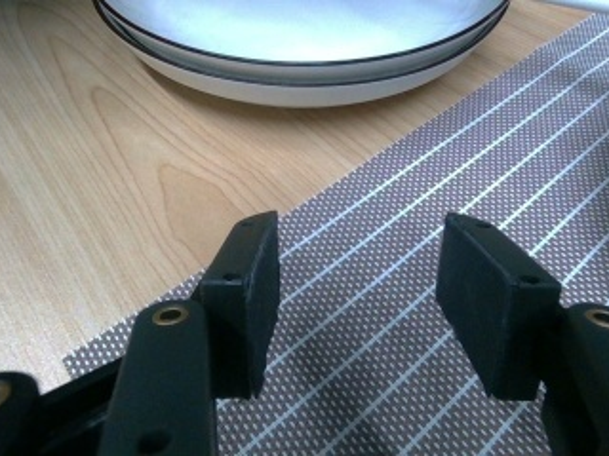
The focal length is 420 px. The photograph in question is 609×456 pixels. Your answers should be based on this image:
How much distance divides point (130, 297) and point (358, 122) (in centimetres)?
10.6

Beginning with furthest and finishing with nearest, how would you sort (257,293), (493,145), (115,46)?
(115,46), (493,145), (257,293)

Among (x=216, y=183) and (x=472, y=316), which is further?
(x=216, y=183)

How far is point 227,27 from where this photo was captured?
190 mm

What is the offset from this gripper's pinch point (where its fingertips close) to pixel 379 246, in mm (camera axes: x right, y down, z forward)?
(12, 0, 23)

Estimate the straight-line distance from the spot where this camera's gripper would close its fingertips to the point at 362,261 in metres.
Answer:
0.021

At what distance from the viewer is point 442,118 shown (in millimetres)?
167

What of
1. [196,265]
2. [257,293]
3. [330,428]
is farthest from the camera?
[196,265]

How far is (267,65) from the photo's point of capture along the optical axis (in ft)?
0.414

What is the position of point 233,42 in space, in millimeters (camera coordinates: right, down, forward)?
(-31, -82, 184)

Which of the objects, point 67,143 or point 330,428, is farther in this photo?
point 67,143

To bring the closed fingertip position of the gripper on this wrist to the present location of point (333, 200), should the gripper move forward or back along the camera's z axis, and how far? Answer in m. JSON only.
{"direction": "forward", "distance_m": 0.033}

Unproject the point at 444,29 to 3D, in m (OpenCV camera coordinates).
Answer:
(0.059, -0.084, 0.172)

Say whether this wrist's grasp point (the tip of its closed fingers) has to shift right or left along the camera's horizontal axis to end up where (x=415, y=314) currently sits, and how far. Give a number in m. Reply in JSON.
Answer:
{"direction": "right", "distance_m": 0.020}

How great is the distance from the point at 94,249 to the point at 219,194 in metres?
0.044

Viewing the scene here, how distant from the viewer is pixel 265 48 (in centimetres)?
18.1

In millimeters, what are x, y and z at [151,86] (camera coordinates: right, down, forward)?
(-66, -62, 181)

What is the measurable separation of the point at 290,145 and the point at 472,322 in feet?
0.335

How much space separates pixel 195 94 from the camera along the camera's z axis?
0.585 feet

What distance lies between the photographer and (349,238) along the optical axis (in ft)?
0.448

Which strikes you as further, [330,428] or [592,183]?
[592,183]

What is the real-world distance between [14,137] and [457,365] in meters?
0.181

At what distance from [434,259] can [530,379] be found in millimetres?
63

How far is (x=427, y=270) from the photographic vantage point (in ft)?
0.424

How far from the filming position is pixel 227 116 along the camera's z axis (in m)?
0.170

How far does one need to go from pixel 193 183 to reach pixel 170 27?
0.081 meters

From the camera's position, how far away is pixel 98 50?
0.197 metres
